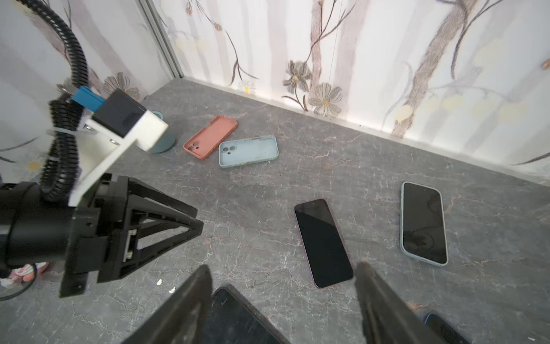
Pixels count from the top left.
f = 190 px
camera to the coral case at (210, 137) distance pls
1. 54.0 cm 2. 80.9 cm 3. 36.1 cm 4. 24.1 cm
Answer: 1.
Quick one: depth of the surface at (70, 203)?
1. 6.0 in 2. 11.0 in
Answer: 1.
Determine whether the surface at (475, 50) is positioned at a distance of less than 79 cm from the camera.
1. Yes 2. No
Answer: 1.
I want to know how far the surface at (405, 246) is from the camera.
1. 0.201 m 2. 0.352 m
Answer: 2.
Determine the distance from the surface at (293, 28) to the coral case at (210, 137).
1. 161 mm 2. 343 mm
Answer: 2.
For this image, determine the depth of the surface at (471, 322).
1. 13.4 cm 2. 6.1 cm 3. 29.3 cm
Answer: 3.
